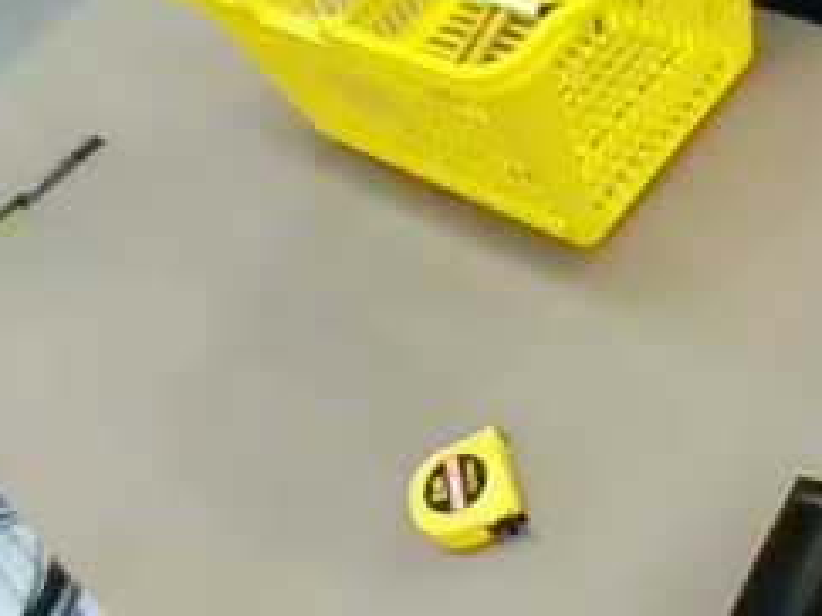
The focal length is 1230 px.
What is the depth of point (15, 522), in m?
0.99
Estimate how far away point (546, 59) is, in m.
0.60
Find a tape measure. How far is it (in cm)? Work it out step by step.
Location: (468, 502)
Endpoints: (414, 513), (512, 476)
Size in the image = √((512 − 414)² + (513 − 476)²) = 105 px
Physical size ≈ 5.7 cm
Depth = focal length × physical size ÷ size in the image = 1230 × 5.7 ÷ 105 = 66.8 cm
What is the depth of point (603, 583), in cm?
62.9
